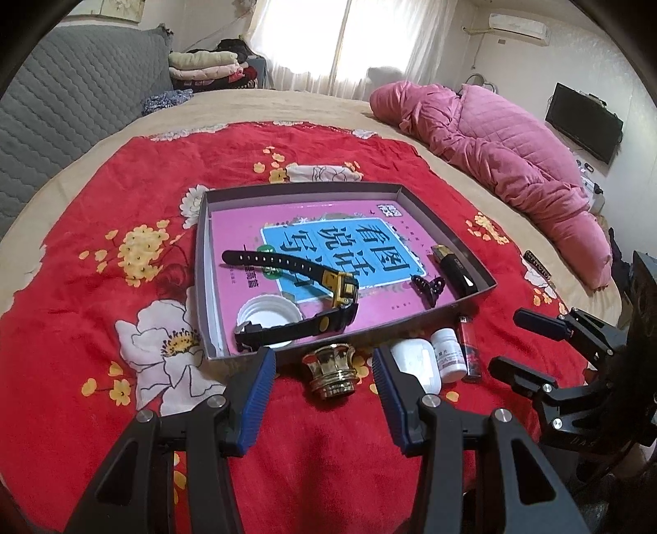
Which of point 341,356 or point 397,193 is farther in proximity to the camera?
point 397,193

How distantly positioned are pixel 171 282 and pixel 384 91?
1196 millimetres

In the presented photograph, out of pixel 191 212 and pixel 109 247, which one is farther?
pixel 191 212

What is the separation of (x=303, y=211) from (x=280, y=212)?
0.103 ft

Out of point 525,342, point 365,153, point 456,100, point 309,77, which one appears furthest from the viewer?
point 309,77

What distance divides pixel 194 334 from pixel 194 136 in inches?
21.24

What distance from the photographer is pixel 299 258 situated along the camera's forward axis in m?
0.228

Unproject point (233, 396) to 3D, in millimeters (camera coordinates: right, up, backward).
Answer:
(-33, -39, -80)

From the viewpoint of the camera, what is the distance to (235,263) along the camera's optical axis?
235mm

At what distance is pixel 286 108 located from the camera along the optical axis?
870mm

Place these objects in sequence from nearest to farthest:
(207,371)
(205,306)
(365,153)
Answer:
(207,371), (205,306), (365,153)

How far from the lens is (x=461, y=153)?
0.679 m

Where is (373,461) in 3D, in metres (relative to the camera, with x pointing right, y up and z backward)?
(0.033, -0.121, -0.144)

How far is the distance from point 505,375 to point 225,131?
2.208 ft

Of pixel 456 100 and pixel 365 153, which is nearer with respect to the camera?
pixel 365 153

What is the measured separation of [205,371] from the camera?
6.23 inches

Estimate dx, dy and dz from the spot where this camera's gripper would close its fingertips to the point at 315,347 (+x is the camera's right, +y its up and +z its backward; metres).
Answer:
(-0.006, -0.007, -0.041)

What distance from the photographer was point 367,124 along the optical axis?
0.854 meters

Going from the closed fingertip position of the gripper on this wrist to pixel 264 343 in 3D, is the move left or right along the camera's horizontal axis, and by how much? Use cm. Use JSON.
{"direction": "left", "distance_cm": 4.0}

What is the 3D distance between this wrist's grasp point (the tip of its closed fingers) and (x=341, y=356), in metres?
0.046

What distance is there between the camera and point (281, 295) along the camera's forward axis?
225 mm

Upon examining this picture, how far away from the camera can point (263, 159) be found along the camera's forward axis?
397 millimetres

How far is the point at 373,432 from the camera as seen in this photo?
0.159 metres

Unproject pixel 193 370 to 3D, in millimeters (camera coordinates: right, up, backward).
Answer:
(-93, -59, -153)

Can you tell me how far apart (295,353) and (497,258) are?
0.371 meters

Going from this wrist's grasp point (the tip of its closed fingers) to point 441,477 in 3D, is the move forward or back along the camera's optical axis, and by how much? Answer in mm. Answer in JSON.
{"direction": "back", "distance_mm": 87}

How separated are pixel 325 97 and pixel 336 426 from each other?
5.472 feet
